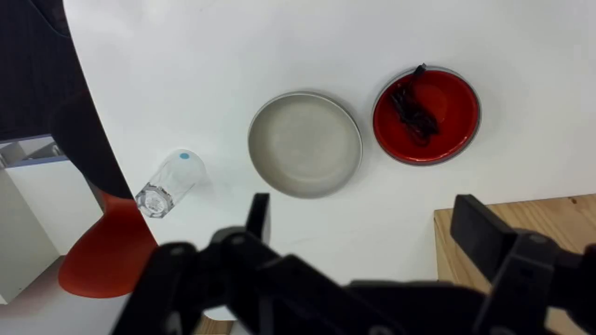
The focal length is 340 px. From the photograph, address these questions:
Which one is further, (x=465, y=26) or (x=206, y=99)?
(x=206, y=99)

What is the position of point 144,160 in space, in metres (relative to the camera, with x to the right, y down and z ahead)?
(-0.356, -0.020, 0.782)

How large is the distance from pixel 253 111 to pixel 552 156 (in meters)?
0.576

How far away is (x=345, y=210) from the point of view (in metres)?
0.765

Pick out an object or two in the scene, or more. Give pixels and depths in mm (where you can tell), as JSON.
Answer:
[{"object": "orange bowl", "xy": [458, 135], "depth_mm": 584}, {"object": "tall wooden cabinet", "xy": [545, 214], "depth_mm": 644}, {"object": "black cable", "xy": [416, 117]}, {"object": "upside-down clear glass", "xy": [174, 181]}, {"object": "beige-grey bowl", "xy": [305, 144], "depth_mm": 691}]

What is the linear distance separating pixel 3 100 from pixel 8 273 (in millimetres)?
1053

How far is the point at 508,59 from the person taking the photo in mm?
573

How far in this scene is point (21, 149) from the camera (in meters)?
1.728

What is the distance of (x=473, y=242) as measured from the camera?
0.466ft

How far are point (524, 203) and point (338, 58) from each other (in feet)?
1.546

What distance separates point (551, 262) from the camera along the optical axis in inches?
4.03

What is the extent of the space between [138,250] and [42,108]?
4.442 ft

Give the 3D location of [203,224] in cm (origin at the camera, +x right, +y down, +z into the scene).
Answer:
(-24.0, 14.0, 85.1)

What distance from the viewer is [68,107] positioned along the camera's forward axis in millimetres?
1004

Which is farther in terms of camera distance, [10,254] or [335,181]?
[10,254]

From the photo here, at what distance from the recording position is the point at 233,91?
67.2 cm

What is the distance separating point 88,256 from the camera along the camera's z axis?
3.495ft

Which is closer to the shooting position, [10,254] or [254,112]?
[254,112]
